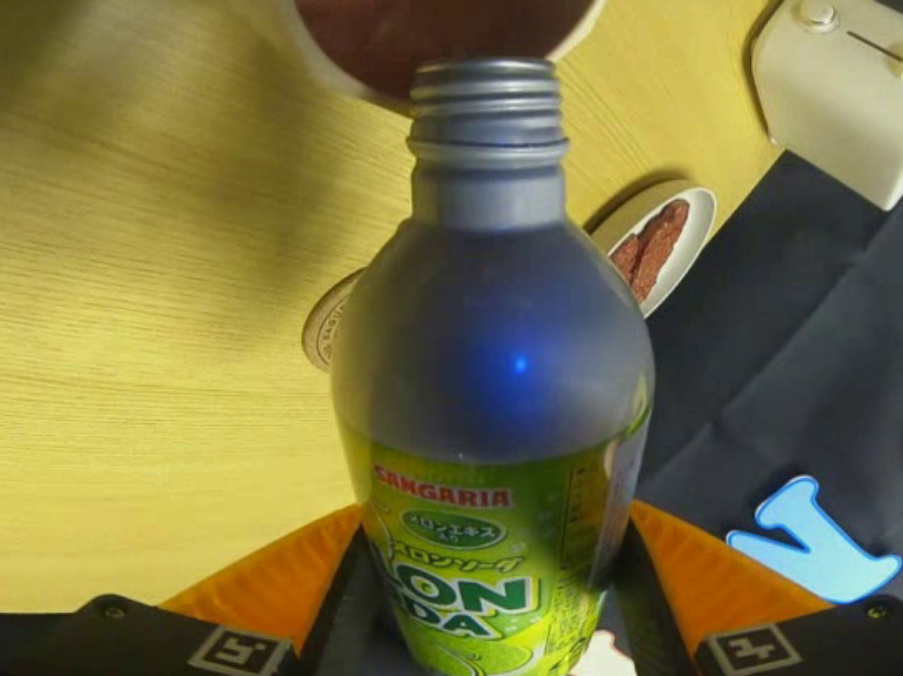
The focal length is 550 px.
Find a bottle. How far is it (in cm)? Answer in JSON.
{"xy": [493, 348], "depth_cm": 8.2}
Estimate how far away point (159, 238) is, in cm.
21.1
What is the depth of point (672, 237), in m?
0.523
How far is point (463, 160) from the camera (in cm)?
8.3
